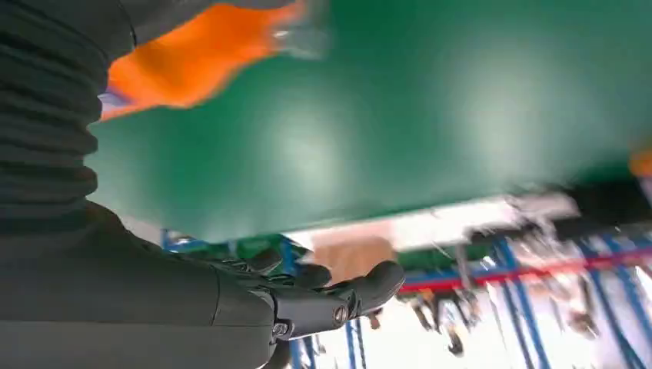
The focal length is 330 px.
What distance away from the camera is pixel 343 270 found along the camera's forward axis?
2.945ft

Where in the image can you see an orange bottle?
[191, 58]

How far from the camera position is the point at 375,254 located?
932mm

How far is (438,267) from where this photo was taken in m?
2.112

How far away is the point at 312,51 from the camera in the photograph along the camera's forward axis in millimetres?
246

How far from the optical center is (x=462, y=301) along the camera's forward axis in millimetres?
3530
